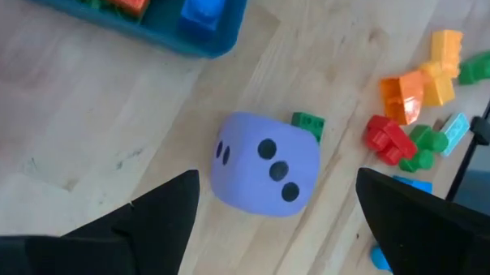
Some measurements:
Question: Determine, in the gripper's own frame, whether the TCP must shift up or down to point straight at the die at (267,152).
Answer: down

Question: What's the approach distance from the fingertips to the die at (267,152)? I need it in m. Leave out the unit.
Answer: 0.093

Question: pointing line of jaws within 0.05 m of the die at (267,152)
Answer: Yes.

